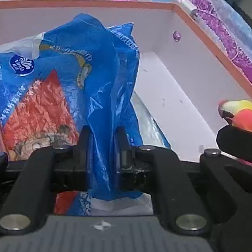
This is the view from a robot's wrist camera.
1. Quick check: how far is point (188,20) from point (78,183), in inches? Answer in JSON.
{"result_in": 18.3}
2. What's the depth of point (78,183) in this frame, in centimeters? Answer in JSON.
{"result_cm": 9.9}
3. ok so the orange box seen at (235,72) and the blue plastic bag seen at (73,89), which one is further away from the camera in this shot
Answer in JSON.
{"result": "orange box"}
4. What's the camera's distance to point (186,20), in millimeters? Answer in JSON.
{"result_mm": 503}
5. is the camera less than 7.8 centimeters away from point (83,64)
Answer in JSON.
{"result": false}
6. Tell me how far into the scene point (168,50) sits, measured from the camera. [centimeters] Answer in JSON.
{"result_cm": 56.0}
